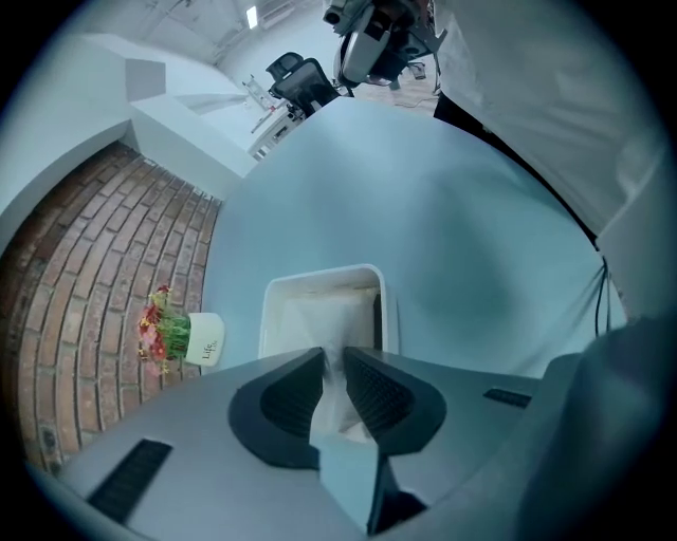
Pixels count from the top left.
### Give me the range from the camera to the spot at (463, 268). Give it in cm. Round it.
Approx. 13 centimeters.

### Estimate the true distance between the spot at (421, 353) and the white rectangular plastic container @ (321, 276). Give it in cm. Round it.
Approx. 12 centimeters.

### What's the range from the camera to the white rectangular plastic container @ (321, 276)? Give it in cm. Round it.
Approx. 14 centimeters.

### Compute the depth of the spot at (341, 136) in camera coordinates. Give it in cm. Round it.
Approx. 32 centimeters.

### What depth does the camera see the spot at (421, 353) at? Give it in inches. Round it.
Approx. 5 inches.

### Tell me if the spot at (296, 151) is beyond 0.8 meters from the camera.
No.

